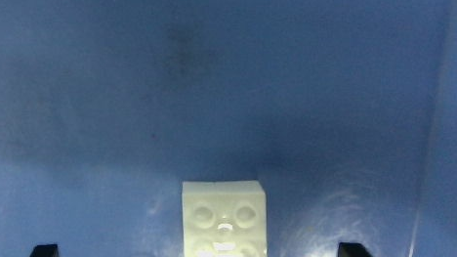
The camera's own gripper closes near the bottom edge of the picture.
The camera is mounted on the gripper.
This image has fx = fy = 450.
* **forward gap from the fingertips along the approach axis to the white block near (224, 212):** 1.2 cm.
